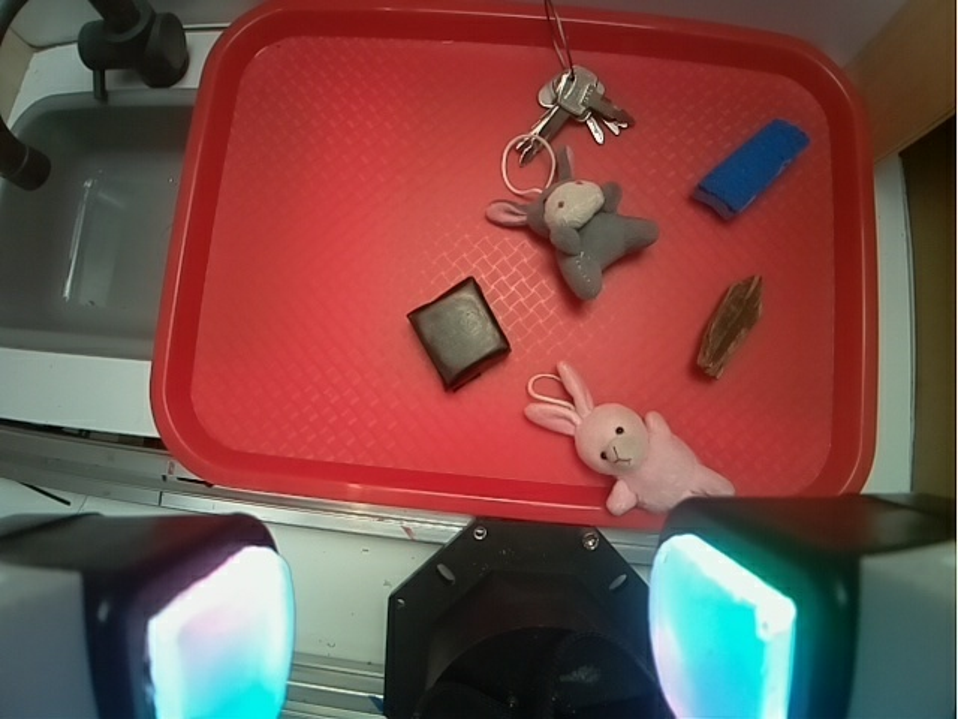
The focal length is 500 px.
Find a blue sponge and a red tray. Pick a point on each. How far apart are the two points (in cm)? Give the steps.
Blue sponge: at (752, 168), depth ~ 27.7 cm
Red tray: at (298, 225), depth ~ 30.0 cm
Offset across the image ~ 27.1 cm
Depth offset = 30.0 - 27.7 = 2.3 cm
Straight-line distance = sqrt(offset across the image**2 + depth offset**2) = sqrt(27.1**2 + 2.3**2) = 27.2 cm
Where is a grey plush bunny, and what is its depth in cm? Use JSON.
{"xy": [589, 225], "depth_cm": 26.1}
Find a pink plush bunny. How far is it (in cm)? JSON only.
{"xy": [630, 445], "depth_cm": 25.1}
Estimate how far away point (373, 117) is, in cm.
30.5
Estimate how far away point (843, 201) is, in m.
0.284
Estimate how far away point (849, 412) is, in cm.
26.9
